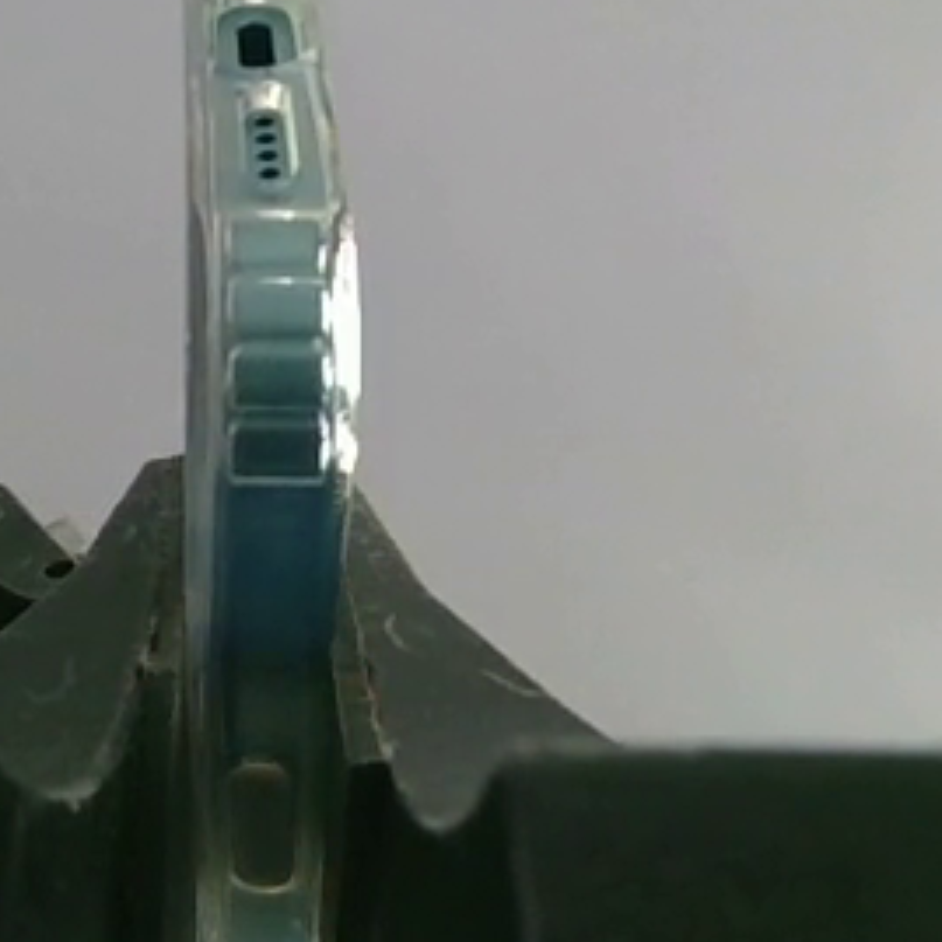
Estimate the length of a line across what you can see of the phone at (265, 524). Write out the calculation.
Actual span ≈ 1.2 cm
Endpoints: (187, 524), (344, 525)
Apparent span = √((344 - 187)² + (525 - 524)²) = 157 px
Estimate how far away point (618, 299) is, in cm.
80.7
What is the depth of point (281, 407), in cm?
9.5
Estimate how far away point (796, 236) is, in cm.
81.0
